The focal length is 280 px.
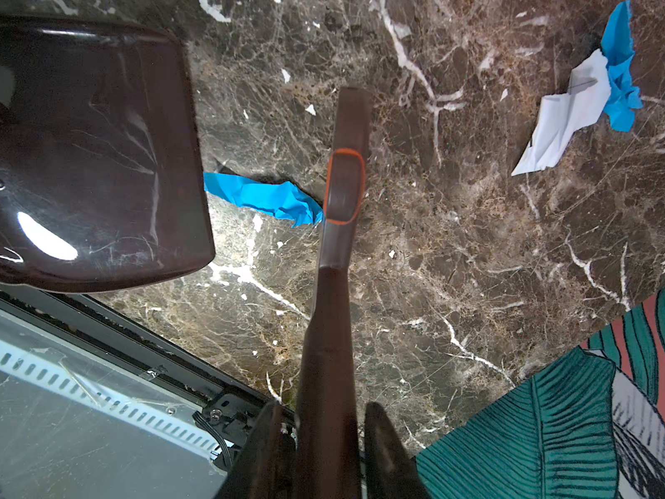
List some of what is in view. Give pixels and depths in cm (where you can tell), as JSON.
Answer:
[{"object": "crumpled blue paper scrap", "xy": [264, 196], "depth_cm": 24.1}, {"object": "dark brown brush", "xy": [344, 190]}]

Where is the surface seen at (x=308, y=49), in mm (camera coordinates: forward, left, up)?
(208, 18, 136)

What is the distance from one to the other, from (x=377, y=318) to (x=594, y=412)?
1.183 feet

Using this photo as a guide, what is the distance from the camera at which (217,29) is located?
0.193 m

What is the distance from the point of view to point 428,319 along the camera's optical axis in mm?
339

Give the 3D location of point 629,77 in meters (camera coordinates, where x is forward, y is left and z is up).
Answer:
(0.248, -0.244, 0.133)

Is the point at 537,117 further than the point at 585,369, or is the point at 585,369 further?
the point at 585,369

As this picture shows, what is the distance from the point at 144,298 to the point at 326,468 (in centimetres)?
26.4

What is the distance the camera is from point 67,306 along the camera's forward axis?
25.1cm

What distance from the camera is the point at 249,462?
62 mm

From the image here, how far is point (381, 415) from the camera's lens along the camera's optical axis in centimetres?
7.9

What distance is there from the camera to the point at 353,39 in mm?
210

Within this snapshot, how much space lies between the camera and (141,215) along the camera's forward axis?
220 mm

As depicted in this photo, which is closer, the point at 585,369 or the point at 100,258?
the point at 100,258

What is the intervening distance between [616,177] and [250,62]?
366 millimetres

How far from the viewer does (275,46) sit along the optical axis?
0.203 m

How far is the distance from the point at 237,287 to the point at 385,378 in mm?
227

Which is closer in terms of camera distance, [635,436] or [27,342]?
[27,342]
